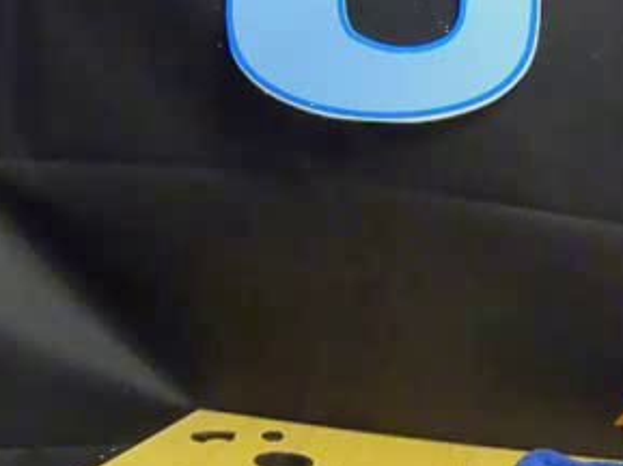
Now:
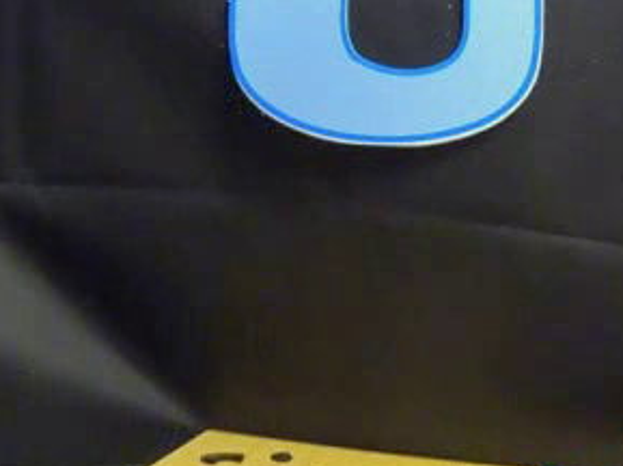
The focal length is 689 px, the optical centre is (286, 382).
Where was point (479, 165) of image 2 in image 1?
[474, 143]
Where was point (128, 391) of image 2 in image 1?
[119, 368]
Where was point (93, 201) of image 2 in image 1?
[87, 178]
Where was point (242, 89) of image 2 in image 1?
[239, 66]
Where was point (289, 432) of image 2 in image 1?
[281, 411]
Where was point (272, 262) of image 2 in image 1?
[265, 239]
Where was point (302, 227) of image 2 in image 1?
[296, 204]
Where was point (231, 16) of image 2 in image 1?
out of view
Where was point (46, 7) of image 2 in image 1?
out of view
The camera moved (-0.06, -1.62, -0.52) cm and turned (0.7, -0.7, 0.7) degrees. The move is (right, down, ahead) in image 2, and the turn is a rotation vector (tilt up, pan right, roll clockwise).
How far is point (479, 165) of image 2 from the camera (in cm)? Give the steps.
Same point in image 1: (474, 143)
Lens distortion: too large to triangulate
Estimated depth ≈ 56.9 cm
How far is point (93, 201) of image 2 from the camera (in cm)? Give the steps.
Same point in image 1: (87, 178)
Lens distortion: too large to triangulate
Estimated depth ≈ 67.6 cm
